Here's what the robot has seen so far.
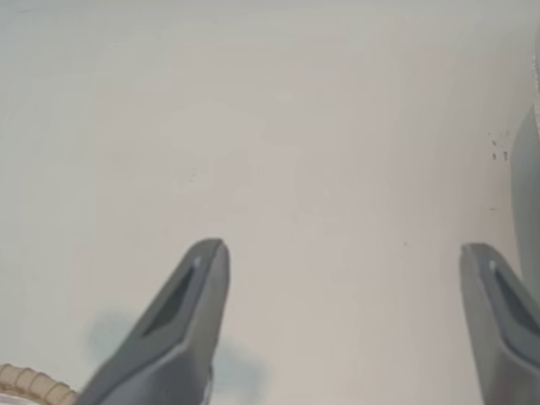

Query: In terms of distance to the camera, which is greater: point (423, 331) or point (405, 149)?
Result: point (405, 149)
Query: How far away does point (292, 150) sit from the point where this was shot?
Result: ~18.6 inches
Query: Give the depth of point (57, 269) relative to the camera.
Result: ~17.6 inches
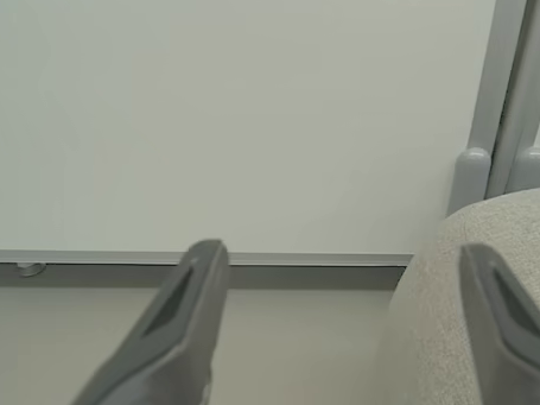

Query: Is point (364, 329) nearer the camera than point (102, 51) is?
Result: no
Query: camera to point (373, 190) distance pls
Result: ~27.2 inches
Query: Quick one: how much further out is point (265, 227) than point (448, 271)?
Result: ~14.3 inches
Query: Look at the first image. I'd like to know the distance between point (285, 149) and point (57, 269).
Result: ~7.7 inches
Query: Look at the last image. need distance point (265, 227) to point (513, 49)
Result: ~13.7 inches
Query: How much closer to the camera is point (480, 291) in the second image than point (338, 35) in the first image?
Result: 17.5 inches
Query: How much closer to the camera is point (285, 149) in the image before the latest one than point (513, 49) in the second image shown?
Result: 4.7 inches
